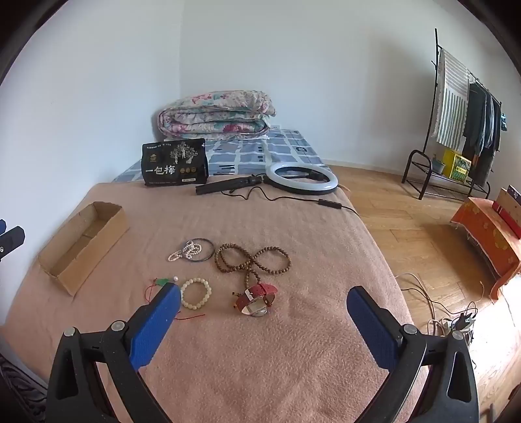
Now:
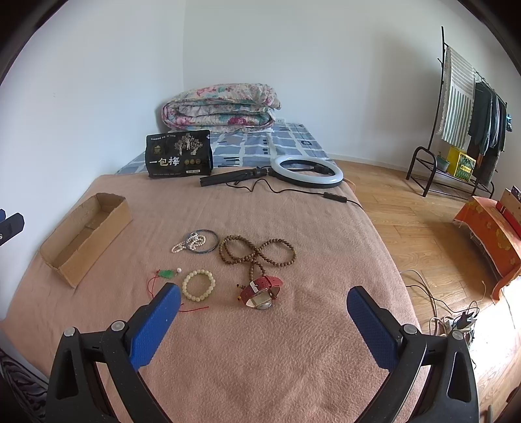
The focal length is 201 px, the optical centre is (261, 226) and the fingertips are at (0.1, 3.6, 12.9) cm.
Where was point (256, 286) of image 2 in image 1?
[251, 294]
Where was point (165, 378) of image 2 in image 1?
[163, 383]
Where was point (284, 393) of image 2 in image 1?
[280, 398]
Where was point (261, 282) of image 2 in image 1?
[256, 290]
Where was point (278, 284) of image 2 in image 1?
[273, 292]
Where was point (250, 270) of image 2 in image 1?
[245, 278]
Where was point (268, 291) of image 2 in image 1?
[263, 298]
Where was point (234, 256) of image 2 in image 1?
[230, 264]
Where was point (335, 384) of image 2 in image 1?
[331, 389]
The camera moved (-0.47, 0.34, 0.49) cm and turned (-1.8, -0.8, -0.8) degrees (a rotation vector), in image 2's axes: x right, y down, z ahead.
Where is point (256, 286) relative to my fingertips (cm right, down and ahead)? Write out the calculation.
In image 1: (251, 294)
Lens distortion: small
Without the rotation = (251, 294) rotated by (1.8, 0.8, 0.8) degrees = (253, 287)
Parallax in x = 253 - 256 = -3 px, too small to triangulate
Depth: about 26.4 cm
Right of the camera: about -0.7 cm
Down from the camera: about 8.2 cm
From the fingertips = (right, down, depth) - fingertips = (-0.7, 8.2, 26.4) - (0.1, 3.6, 12.9) = (-0.8, 4.6, 13.5) cm
Would the fingertips close on that exact spot? no
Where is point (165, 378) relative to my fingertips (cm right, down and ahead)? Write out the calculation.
In image 1: (163, 383)
Lens distortion: too large to triangulate
Depth: about 18.9 cm
Right of the camera: about -13.0 cm
Down from the camera: about 20.6 cm
From the fingertips = (right, down, depth) - fingertips = (-13.0, 20.6, 18.9) - (0.1, 3.6, 12.9) = (-13.1, 17.0, 6.0) cm
Would the fingertips close on that exact spot? no
